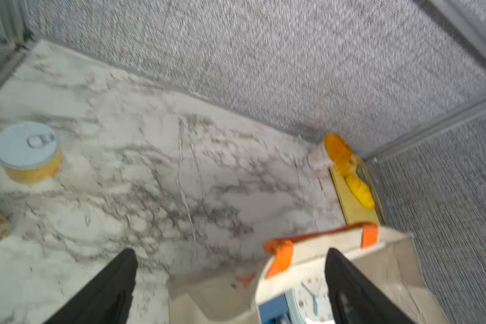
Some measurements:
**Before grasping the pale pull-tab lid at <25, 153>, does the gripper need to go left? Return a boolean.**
true

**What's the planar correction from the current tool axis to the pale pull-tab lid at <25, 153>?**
left: 295 millimeters, down: 78 millimeters

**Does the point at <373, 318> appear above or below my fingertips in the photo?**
below

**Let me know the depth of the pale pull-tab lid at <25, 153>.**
~319 millimeters

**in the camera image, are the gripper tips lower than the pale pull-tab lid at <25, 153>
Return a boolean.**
true

